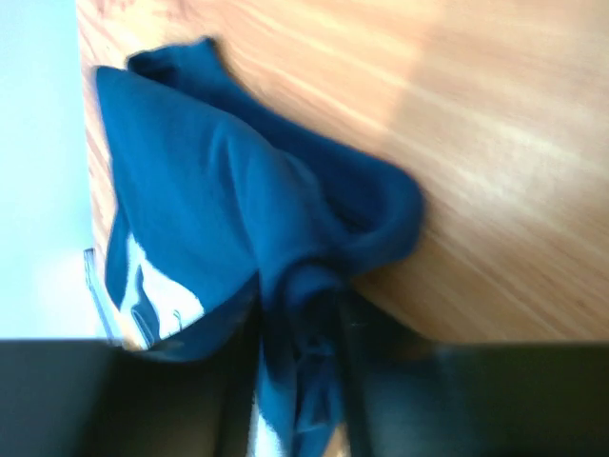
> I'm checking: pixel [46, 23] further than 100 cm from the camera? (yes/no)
no
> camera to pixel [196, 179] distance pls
about 17.5 cm
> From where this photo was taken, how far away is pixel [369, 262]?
about 11.8 cm
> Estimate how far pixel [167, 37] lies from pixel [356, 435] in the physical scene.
about 25.4 cm
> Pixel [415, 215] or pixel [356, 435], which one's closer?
pixel [356, 435]
